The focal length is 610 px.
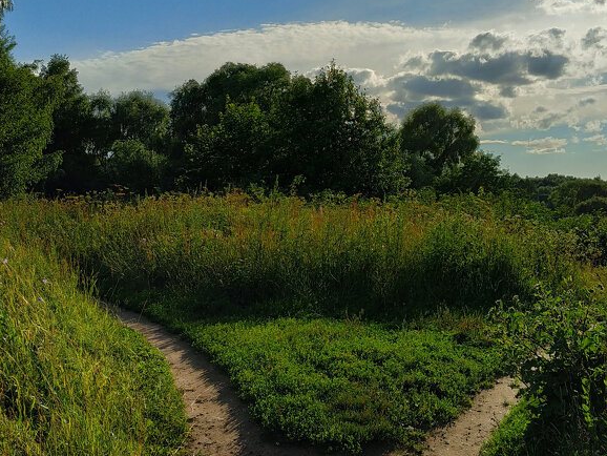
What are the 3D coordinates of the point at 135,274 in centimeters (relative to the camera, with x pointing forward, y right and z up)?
(1140, -295, -80)

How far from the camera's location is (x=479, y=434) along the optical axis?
5.38 m

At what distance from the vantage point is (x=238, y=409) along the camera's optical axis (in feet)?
20.0

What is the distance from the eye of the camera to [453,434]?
5.38m

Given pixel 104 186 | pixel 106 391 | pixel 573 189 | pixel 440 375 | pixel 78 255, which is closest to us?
pixel 106 391

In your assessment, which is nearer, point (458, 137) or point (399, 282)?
point (399, 282)

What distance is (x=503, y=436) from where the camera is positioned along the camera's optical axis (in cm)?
512

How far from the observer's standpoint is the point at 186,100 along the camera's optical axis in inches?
2038

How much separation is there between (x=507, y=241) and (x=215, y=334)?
199 inches

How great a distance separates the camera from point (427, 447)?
5172 millimetres

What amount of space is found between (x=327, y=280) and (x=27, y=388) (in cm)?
560

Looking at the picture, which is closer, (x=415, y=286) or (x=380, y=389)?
(x=380, y=389)

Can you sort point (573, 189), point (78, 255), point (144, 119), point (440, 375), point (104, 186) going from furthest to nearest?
point (144, 119)
point (104, 186)
point (573, 189)
point (78, 255)
point (440, 375)

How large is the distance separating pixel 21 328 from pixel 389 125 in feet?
55.4

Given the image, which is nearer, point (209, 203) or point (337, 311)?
point (337, 311)

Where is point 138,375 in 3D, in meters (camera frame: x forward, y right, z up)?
(6.21, -1.56, -1.39)

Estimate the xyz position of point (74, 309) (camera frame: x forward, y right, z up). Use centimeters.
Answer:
(677, -236, -82)

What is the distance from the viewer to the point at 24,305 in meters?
5.86

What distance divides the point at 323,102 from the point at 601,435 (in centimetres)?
1728

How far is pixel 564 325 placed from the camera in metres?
4.56

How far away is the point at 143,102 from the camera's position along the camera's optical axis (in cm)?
5216

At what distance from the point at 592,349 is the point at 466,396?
198cm

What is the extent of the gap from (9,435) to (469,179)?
73.6 feet
